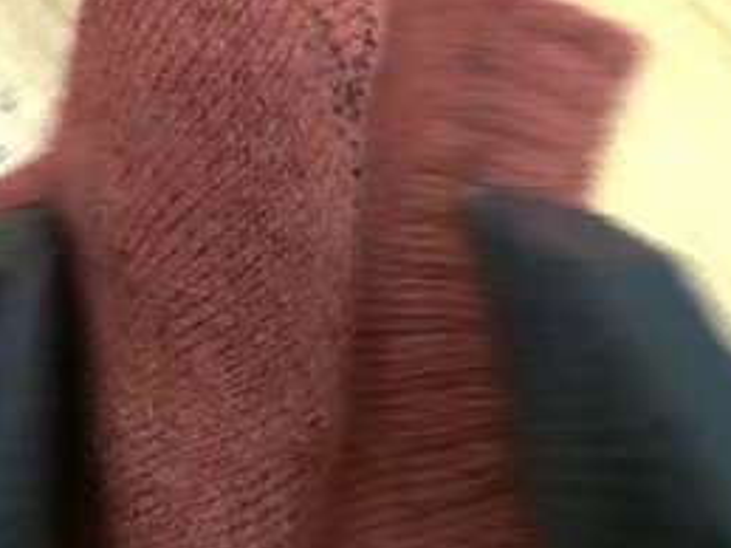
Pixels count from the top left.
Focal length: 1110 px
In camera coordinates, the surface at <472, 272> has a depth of 3.8 inches.
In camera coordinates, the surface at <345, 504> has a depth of 3.6 inches.
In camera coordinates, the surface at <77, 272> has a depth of 3.5 inches.
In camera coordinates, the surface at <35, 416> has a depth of 3.0 inches.
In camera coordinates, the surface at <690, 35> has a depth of 5.4 inches.
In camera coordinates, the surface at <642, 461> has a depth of 3.0 inches.
